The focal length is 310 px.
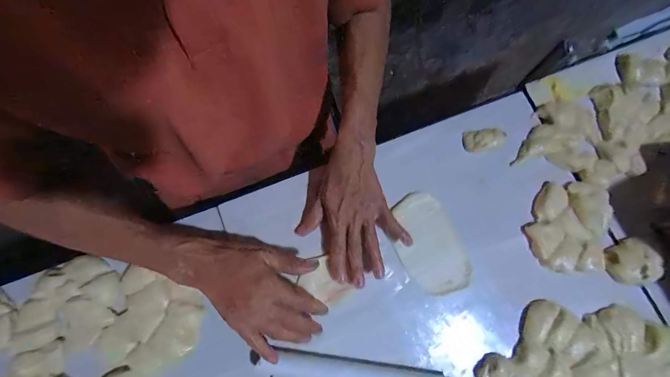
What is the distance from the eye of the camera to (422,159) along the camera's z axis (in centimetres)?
62.0

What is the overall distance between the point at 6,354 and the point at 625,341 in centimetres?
75.3

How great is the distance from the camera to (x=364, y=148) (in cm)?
38.4

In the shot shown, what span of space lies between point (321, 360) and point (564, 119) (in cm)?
47.9

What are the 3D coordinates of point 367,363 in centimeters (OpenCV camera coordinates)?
(4.1, 22.0, 38.7)

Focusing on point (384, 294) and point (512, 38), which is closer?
point (384, 294)

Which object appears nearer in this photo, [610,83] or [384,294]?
[384,294]

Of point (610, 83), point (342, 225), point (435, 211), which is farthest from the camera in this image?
point (610, 83)

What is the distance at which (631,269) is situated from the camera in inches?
15.87

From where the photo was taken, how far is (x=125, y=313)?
15.00 inches

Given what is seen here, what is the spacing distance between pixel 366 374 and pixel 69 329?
36.8 cm

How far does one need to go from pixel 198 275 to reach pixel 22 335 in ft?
0.82

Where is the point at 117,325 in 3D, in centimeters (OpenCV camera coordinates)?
(-26.5, 16.7, 37.5)

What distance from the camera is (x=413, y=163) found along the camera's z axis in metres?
0.63

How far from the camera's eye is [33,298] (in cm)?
38.5

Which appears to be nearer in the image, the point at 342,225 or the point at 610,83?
the point at 342,225

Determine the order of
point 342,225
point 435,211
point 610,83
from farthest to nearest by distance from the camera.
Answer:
point 610,83 → point 435,211 → point 342,225

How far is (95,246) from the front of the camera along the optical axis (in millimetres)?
345

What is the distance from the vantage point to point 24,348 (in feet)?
1.21

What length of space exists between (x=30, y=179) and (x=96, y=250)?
0.317 feet

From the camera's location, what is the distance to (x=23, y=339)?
1.215 ft

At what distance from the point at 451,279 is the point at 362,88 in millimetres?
273

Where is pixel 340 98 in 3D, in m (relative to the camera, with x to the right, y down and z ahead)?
(0.007, -0.108, 0.371)
